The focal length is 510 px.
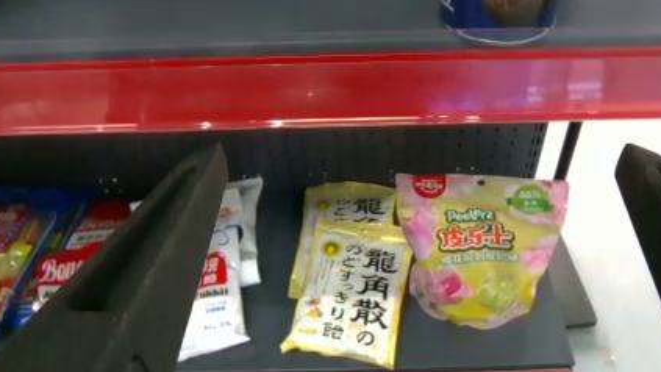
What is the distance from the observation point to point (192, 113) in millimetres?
290

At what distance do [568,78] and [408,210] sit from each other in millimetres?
295

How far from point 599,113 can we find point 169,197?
0.840 feet

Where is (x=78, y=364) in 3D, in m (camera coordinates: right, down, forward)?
(-0.033, 0.024, 0.073)

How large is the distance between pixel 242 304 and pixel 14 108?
1.383ft

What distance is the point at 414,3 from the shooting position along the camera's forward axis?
30.6 cm

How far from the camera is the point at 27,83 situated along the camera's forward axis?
0.959 ft

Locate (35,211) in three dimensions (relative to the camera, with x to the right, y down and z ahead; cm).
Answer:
(-41.5, 3.7, 77.9)

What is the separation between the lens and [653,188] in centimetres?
10.5

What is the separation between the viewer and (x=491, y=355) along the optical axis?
1.964ft

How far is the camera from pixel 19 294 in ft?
2.298

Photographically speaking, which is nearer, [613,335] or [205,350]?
[205,350]

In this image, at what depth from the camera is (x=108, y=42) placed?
29.4 cm

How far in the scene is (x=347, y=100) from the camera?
0.921ft

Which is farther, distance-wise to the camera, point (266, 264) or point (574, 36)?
point (266, 264)

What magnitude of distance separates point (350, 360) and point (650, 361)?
2.873 ft

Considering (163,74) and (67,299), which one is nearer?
(67,299)
